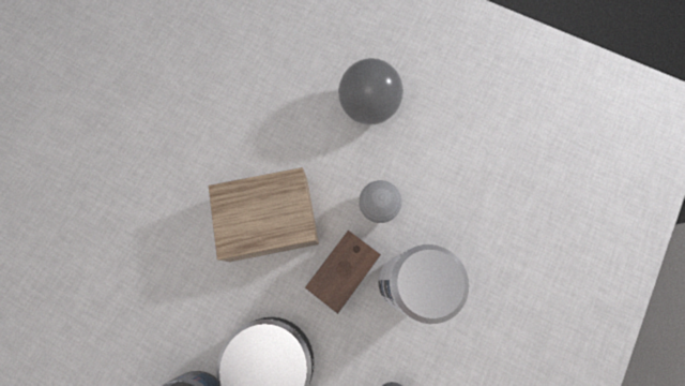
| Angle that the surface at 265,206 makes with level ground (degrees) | 0 |
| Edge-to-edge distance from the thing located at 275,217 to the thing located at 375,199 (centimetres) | 4.7 |
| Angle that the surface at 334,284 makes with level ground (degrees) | 0 |
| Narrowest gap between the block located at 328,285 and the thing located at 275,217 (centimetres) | 1.8 |
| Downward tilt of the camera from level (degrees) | 77 |
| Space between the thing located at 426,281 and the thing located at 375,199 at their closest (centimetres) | 3.5 |
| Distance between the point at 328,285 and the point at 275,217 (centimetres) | 8.0 |
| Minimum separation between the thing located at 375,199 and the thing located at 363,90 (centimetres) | 5.9 |
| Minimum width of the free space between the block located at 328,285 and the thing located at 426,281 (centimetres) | 0.9 |
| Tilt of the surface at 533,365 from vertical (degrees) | 90 |
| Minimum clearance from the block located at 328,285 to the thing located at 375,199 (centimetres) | 2.3 |
